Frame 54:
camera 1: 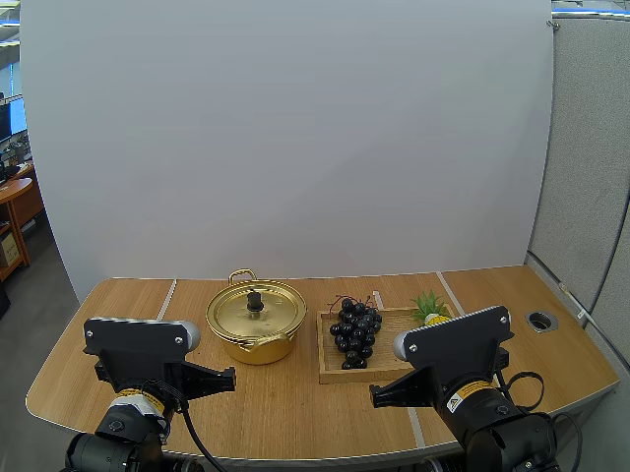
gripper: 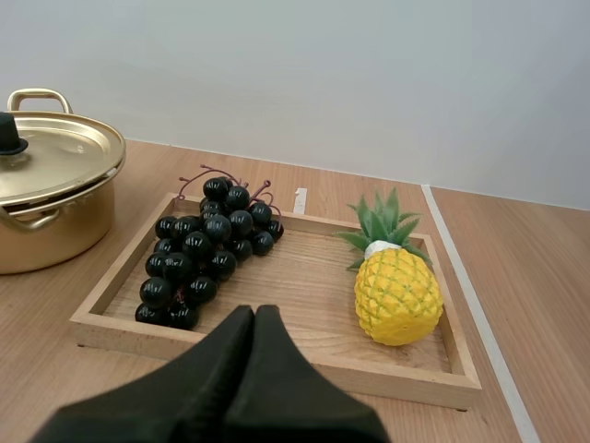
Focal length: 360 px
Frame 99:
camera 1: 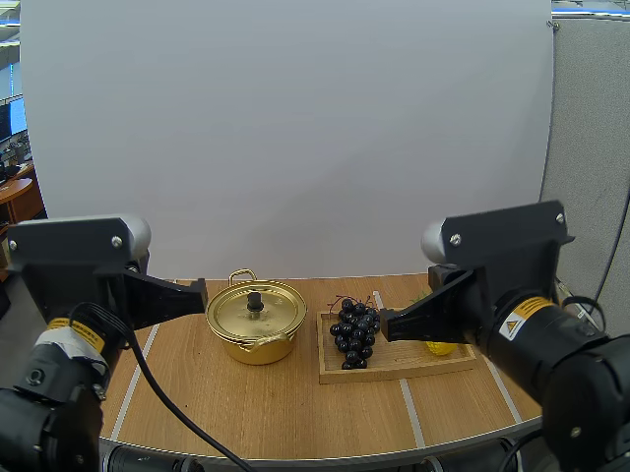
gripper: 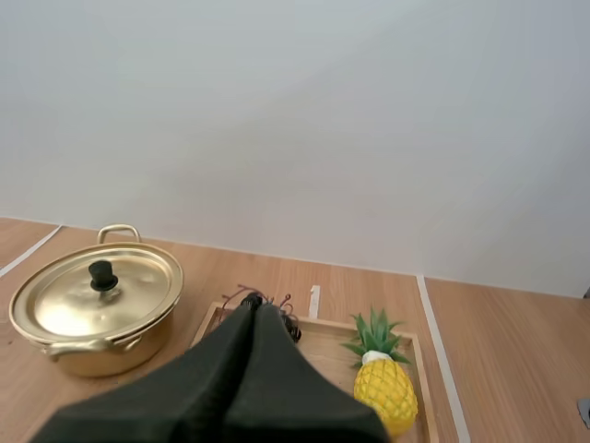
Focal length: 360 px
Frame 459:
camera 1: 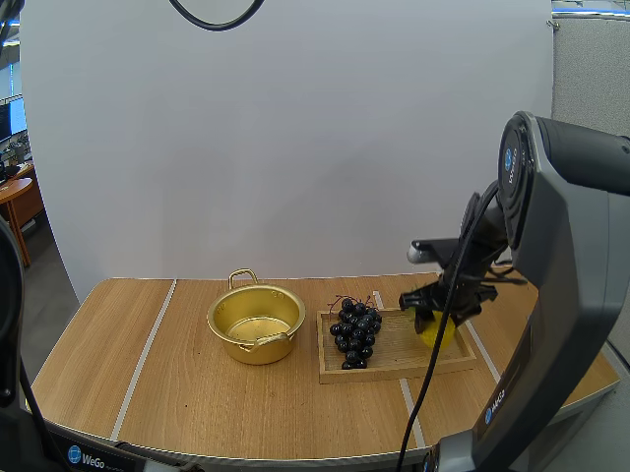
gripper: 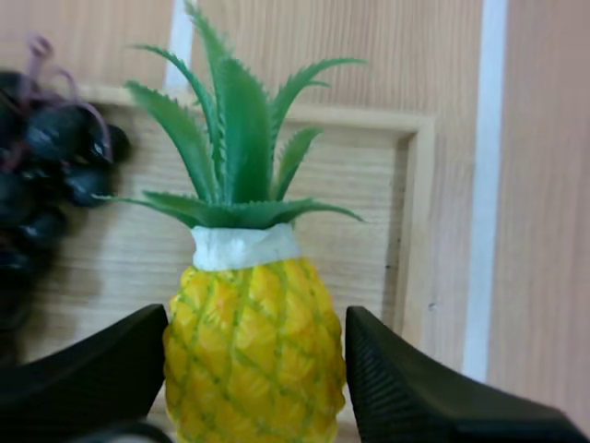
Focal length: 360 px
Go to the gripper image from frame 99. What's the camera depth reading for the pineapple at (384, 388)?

32.5 centimeters

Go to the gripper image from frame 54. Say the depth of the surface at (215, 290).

24.3 centimeters

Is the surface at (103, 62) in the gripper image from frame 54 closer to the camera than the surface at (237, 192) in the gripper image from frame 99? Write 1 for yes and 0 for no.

1

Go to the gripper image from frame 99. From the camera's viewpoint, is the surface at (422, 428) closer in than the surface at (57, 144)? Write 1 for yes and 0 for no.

1

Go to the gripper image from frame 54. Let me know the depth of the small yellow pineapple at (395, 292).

22.8 centimeters

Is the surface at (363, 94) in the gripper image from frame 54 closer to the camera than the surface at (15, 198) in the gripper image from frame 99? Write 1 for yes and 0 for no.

1

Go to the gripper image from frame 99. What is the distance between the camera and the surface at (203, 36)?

43.3 centimeters

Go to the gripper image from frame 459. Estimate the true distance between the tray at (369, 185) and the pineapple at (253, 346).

14.5 centimeters

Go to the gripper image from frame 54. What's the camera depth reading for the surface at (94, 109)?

46.7 centimeters

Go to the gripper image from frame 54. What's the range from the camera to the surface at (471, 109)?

42.5 centimeters

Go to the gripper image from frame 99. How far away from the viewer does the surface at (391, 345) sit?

37.6 centimeters

